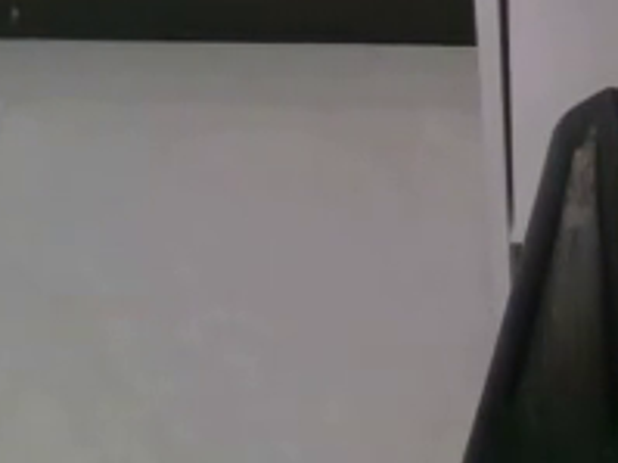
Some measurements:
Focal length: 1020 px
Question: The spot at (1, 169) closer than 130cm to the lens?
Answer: Yes.

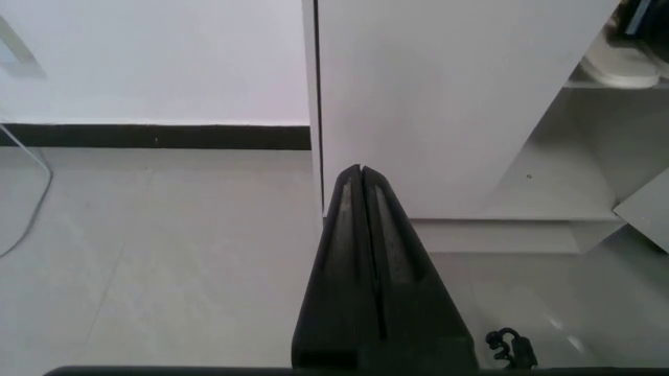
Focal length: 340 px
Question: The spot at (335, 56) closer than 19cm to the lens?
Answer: No.

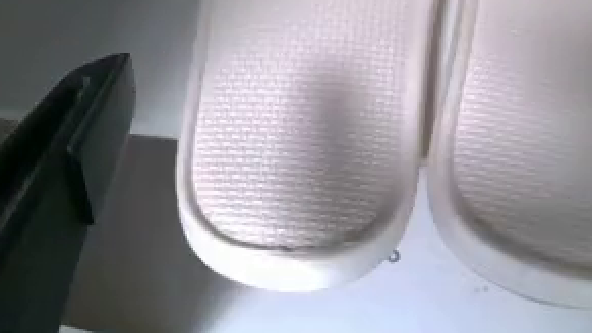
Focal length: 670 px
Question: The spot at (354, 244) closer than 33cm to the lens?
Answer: Yes.

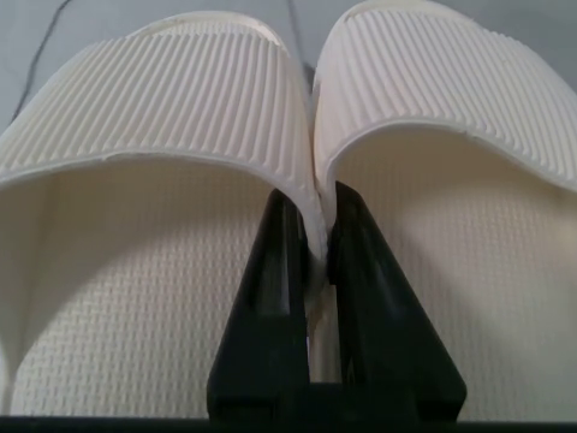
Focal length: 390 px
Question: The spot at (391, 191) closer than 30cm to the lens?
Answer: Yes.

